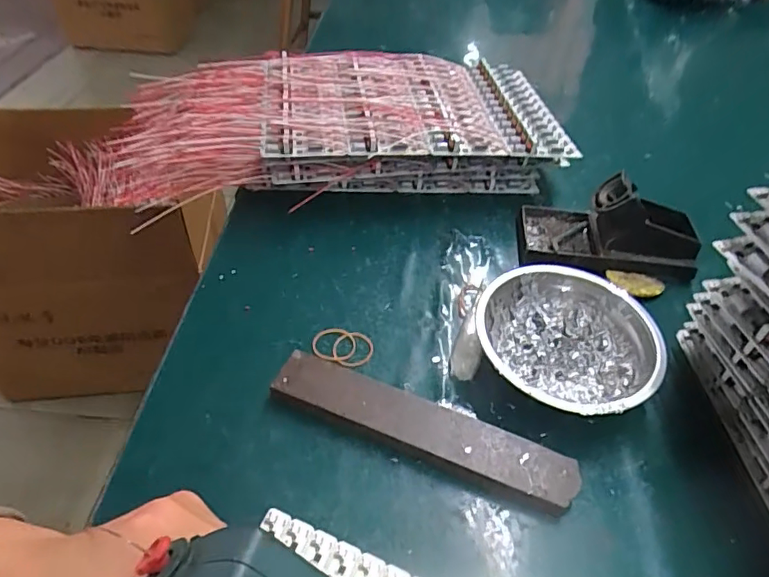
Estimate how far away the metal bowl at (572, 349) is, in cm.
38.3
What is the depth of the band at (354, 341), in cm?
39.7
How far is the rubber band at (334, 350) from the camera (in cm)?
39.8
